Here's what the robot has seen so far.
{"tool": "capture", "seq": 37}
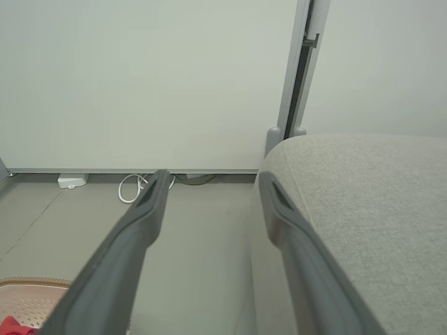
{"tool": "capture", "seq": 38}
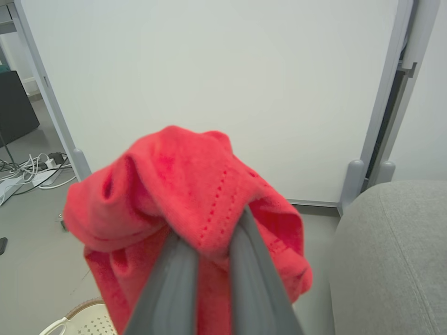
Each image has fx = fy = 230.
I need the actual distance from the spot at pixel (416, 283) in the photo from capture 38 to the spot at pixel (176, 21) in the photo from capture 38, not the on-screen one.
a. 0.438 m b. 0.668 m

b

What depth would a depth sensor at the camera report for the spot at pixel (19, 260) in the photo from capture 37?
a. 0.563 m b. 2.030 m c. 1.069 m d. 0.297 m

a

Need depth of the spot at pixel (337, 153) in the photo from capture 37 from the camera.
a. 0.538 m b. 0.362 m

b

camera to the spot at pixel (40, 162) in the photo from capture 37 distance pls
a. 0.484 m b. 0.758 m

b

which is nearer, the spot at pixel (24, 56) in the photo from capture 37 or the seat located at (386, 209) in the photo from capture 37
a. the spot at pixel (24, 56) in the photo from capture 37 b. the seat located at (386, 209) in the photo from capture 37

b

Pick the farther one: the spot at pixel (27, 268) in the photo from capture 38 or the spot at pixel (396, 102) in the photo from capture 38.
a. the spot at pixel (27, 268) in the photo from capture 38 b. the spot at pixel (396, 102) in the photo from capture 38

a

